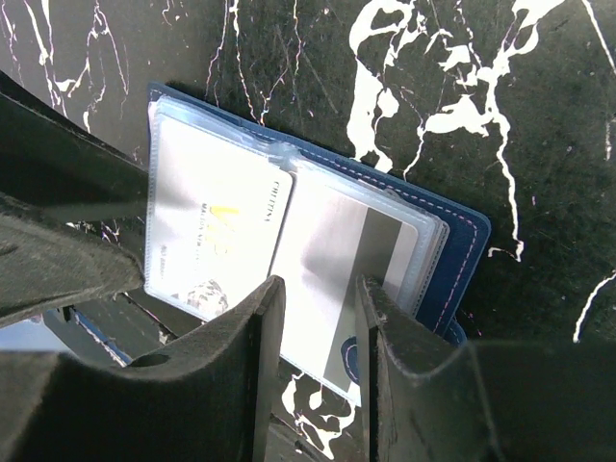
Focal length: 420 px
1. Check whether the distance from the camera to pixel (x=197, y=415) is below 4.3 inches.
yes
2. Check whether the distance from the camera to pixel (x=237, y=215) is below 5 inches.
no
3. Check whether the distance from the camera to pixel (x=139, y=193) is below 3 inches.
no
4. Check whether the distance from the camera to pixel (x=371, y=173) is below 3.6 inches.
no
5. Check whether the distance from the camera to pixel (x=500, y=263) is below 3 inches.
no
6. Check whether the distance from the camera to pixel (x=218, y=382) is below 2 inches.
no
